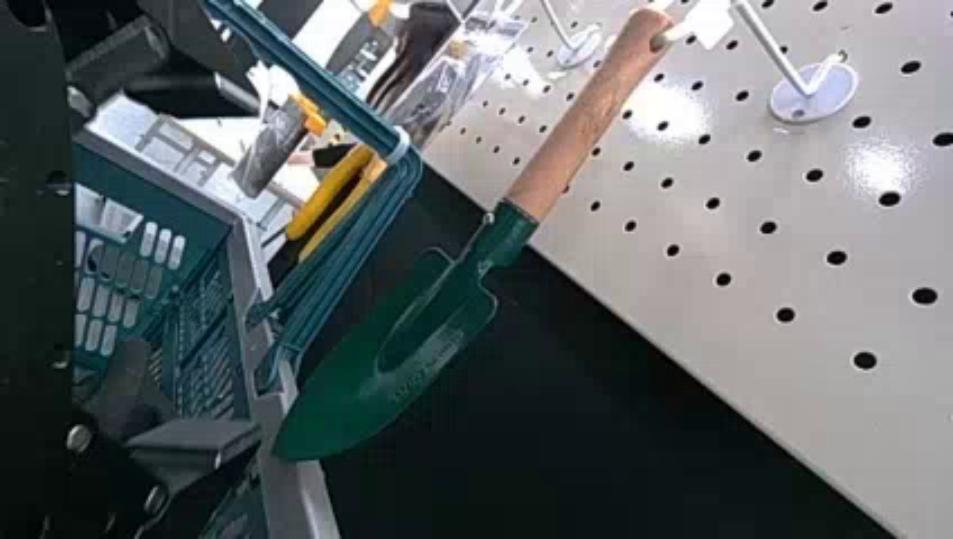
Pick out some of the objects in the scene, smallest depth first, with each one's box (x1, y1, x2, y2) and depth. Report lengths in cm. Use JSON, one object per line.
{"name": "white pegboard", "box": [425, 0, 953, 539], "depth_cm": 19.7}
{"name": "white pegboard hook", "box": [656, 0, 859, 124], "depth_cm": 22.3}
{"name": "yellow handled tool", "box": [285, 146, 373, 240], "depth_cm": 31.5}
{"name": "white pegboard hook", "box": [539, 0, 602, 67], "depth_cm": 36.3}

